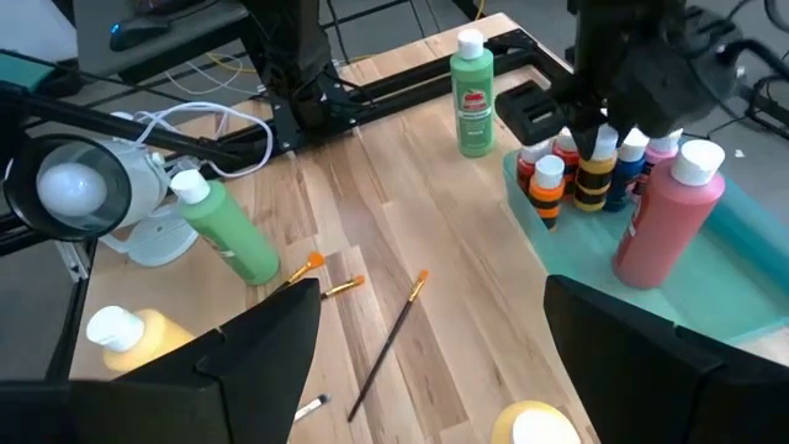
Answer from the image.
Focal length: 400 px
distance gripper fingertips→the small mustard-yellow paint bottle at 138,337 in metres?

0.290

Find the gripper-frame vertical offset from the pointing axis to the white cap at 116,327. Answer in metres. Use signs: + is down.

+0.116

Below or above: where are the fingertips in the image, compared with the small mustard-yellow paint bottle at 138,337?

above

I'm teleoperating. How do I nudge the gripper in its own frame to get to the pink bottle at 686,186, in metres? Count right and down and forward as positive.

[+0.199, +0.023, +0.189]

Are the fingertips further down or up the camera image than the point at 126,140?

down

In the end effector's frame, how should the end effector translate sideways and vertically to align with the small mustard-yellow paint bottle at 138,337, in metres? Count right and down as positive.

[-0.210, +0.130]

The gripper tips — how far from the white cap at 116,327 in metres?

0.287

